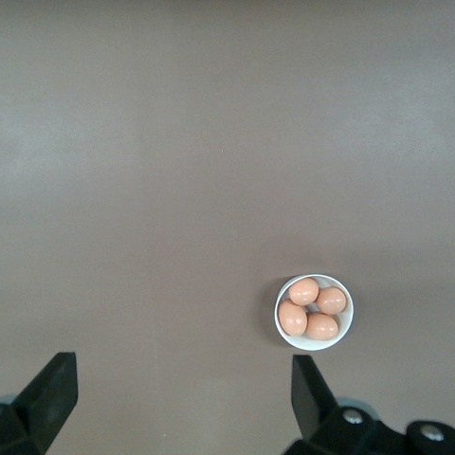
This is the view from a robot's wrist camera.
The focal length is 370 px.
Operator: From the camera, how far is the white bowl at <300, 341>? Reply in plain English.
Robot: Seen from the camera, the white bowl at <300, 341> lies at a depth of 56 cm.
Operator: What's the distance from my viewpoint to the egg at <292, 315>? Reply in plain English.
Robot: From the lens, the egg at <292, 315> is about 55 cm away.
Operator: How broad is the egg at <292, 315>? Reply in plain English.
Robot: Edge to edge, the egg at <292, 315> spans 4 cm.
